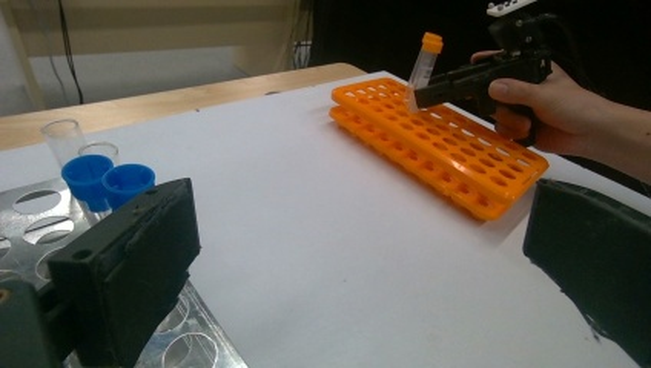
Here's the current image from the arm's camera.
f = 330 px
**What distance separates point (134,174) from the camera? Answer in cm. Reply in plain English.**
Point (134,174) sits 12.3 cm from the camera.

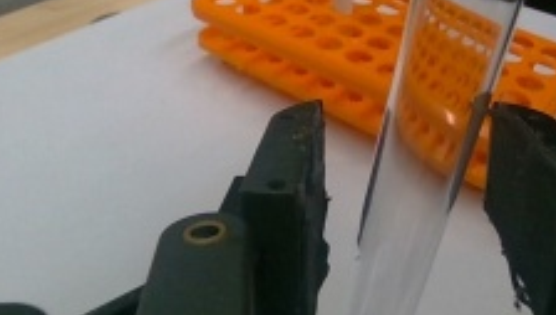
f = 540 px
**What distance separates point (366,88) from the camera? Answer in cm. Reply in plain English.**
Point (366,88) sits 30.3 cm from the camera.

